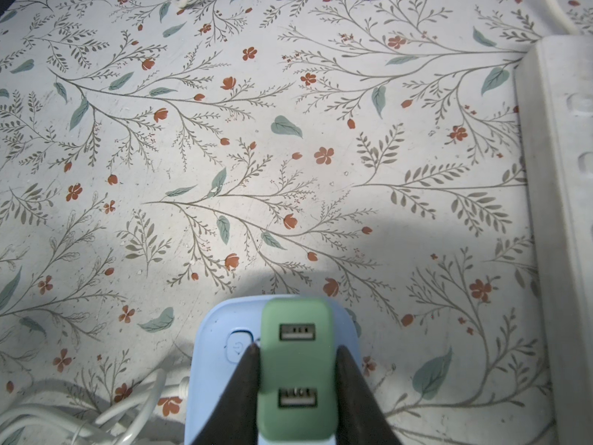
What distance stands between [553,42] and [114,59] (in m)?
0.414

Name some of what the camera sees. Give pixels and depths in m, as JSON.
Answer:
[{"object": "green plug", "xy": [297, 370], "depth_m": 0.083}, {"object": "white power strip", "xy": [587, 231], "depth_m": 0.137}]

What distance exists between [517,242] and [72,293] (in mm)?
336

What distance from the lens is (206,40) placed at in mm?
272

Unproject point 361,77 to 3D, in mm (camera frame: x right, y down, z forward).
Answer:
(61, -126, 228)

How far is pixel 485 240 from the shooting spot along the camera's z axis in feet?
0.562

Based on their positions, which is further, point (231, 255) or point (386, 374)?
point (231, 255)

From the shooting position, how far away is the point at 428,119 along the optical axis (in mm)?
205

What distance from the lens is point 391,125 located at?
20.8 cm

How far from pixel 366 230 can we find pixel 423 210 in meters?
0.044

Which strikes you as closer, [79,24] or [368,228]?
[368,228]

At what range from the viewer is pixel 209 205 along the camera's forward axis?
0.211 meters

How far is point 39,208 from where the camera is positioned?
9.30 inches

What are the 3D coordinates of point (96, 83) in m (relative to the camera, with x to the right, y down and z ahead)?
(-0.224, -0.146, 0.278)

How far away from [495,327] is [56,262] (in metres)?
0.336

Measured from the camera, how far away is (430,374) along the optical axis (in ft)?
0.503

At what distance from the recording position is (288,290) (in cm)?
18.1

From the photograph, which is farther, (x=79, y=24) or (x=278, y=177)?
(x=79, y=24)
